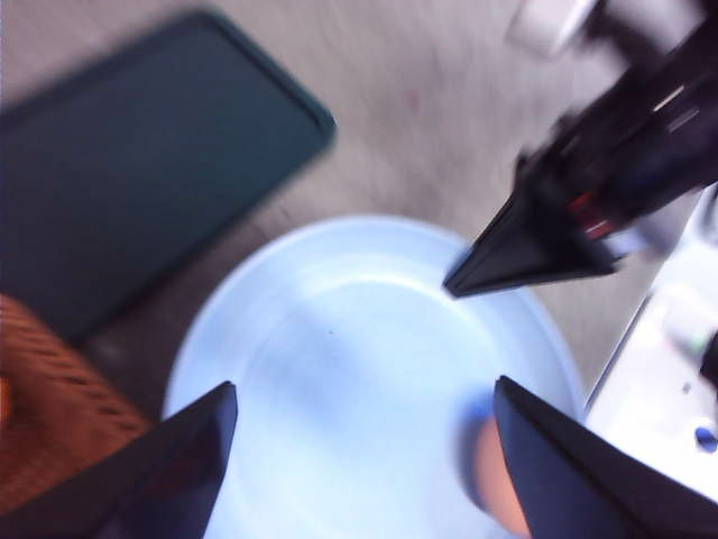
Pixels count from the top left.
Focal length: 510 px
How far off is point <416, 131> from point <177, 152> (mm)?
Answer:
about 196 mm
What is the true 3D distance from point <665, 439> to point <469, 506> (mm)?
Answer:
about 205 mm
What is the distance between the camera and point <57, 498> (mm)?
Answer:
about 75 mm
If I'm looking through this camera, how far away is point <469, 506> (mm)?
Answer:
about 259 mm
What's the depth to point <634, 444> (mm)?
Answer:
about 372 mm
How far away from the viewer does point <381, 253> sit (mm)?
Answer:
about 293 mm
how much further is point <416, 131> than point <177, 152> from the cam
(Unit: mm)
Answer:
about 69 mm
